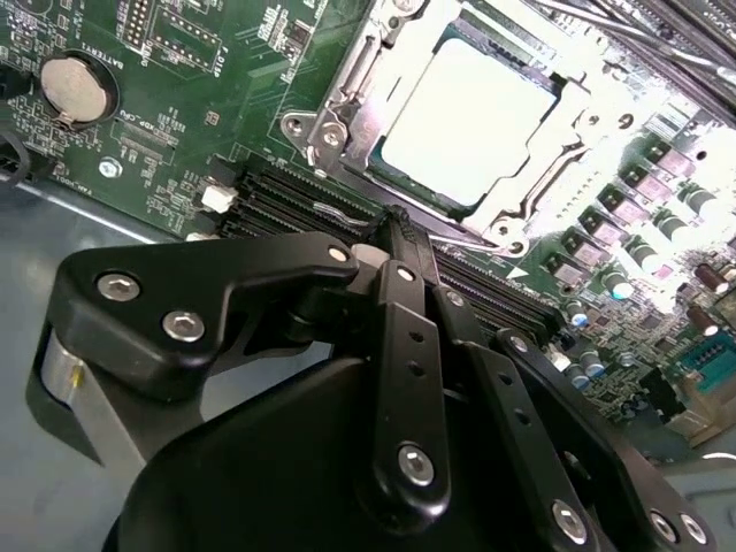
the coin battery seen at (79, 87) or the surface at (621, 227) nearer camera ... the coin battery seen at (79, 87)
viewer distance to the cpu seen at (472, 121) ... 14 cm
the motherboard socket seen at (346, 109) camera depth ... 15 cm
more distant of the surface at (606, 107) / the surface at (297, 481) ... the surface at (606, 107)
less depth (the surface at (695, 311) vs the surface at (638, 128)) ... the surface at (638, 128)
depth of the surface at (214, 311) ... 8 cm
